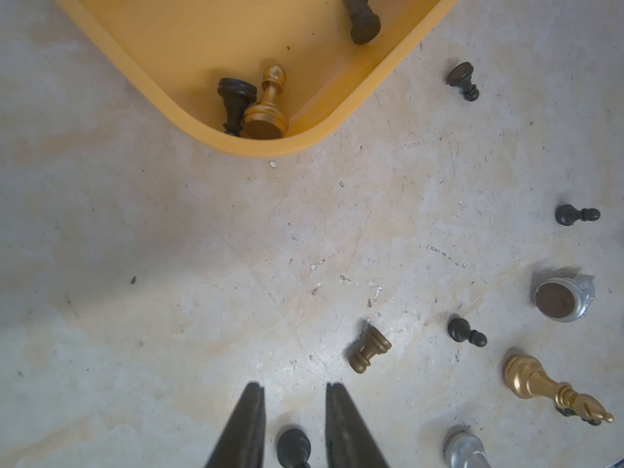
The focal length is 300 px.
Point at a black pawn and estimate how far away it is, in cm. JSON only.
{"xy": [294, 447], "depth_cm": 17.7}
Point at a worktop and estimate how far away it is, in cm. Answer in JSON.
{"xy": [34, 265], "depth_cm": 15.0}
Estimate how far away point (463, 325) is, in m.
0.203
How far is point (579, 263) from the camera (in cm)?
23.6
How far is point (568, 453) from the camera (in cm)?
23.8
